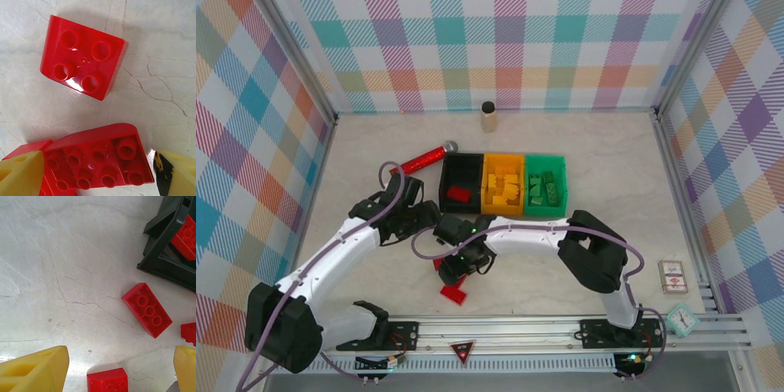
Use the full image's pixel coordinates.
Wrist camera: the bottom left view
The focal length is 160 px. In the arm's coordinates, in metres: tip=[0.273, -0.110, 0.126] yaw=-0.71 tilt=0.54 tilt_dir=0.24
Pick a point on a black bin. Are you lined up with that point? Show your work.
Black bin: pixel (183, 273)
Going straight down, the gripper lands at: (91, 321)
Offset right in the image ≈ 0.099 m
Offset up in the image ≈ 0.056 m
Image right, in the arm's axes = (cos(yaw), sin(yaw)) = (cos(-0.71), sin(-0.71)) = (0.758, -0.652)
Image up, in the arm's axes = (-sin(yaw), cos(yaw)) = (0.652, 0.758)
Move = offset right × image right + offset up × image up = 0.099 × (0.758, -0.652) + 0.056 × (0.652, 0.758) = (0.112, -0.022) m
Target = tip + move = (0.273, -0.110) + (0.112, -0.022) = (0.385, -0.132) m
Length of the move = √(0.112² + (-0.022)²) = 0.114 m
Lined up (within 0.02 m)? 0.114 ≥ 0.02, so no
